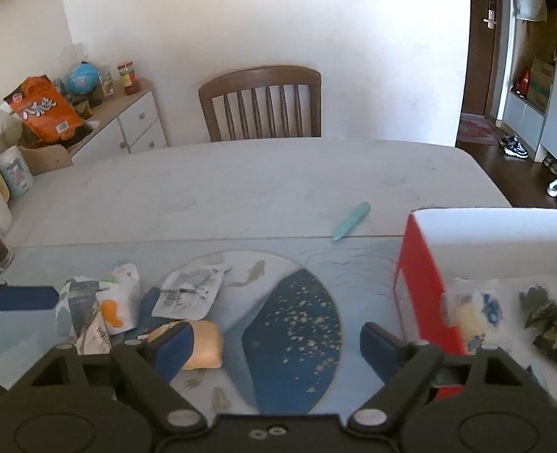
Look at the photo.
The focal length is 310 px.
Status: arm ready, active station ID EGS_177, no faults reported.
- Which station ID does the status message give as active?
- The active station ID is EGS_177.
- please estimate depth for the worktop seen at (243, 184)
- About 51.3 cm.
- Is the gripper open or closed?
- The gripper is open, with a clear gap between its two fingers.
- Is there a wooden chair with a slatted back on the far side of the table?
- Yes, a wooden chair with a slatted back is at the far side of the table.
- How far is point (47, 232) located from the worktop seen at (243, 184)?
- About 39.2 cm.
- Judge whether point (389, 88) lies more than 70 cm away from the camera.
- Yep.
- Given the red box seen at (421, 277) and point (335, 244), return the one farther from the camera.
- Point (335, 244).
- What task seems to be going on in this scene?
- The gripper seems to be sorting or picking up small items on a table, perhaps to put them in the open box.
